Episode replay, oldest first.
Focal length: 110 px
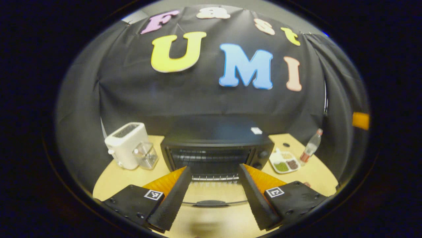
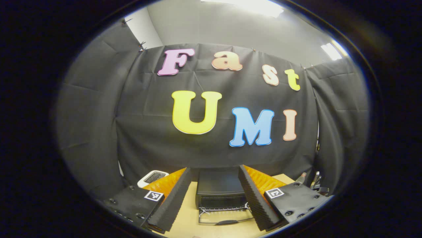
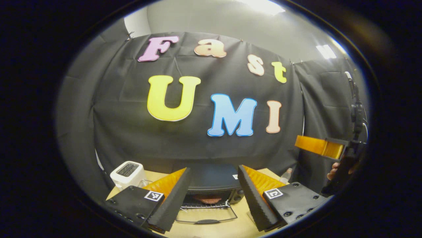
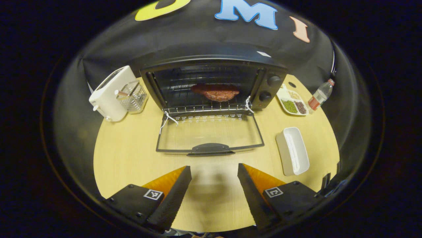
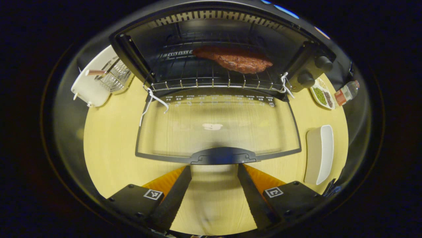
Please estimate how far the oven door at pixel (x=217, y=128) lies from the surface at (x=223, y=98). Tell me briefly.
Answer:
It's about 68mm.
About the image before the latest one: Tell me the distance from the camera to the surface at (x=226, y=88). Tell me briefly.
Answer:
The depth is 281mm.
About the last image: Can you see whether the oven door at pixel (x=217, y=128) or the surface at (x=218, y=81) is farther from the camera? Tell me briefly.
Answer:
Looks like the oven door at pixel (x=217, y=128).
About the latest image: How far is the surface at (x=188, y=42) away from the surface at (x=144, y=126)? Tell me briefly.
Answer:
It comes to 246mm.
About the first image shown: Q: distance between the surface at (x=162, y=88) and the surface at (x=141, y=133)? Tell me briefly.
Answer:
That's roughly 318mm.
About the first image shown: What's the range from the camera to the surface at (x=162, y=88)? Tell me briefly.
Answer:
Somewhere near 542mm.
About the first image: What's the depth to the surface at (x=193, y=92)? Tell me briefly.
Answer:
About 569mm from the camera.
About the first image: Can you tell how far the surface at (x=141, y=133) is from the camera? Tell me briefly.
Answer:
Its depth is about 427mm.
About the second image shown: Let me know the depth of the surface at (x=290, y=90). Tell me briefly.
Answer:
Its depth is about 795mm.
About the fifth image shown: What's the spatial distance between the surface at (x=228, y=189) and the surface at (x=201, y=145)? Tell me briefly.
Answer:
That's roughly 99mm.
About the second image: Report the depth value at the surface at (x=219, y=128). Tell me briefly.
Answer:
It's roughly 743mm from the lens.
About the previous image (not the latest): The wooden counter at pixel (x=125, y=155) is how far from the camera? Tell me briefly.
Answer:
Somewhere near 247mm.
